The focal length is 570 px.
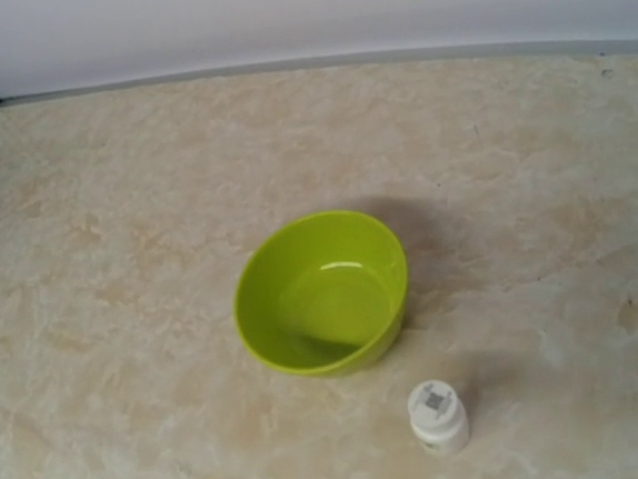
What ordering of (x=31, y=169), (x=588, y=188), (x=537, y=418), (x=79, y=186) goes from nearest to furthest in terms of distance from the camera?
(x=537, y=418)
(x=588, y=188)
(x=79, y=186)
(x=31, y=169)

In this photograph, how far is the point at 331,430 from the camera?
0.34m

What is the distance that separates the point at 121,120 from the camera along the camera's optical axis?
637 millimetres

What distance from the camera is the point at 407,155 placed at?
44.4 cm

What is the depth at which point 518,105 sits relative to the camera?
432mm

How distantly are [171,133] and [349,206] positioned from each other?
0.24m

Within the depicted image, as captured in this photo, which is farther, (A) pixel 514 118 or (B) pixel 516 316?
(A) pixel 514 118

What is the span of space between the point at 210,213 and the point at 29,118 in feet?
1.43

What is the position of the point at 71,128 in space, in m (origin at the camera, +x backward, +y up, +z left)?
(-0.675, 0.141, 0.313)

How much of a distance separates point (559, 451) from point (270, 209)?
28.5cm

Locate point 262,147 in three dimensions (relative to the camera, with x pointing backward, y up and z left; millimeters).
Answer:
(-512, 84, 51)

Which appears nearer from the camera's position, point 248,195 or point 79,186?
point 248,195

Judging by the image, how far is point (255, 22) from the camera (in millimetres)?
575

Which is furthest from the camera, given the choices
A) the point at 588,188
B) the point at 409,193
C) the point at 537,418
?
the point at 409,193

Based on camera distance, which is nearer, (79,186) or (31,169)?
(79,186)

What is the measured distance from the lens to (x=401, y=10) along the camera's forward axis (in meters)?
0.51

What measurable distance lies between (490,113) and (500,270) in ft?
0.48

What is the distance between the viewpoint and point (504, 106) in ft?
1.44

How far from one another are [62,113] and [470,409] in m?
0.64

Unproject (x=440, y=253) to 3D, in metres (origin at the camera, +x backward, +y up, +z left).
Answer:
(-0.383, -0.010, -0.083)

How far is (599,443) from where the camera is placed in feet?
0.91

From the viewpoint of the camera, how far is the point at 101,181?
0.58 metres

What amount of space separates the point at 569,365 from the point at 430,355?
8.4cm
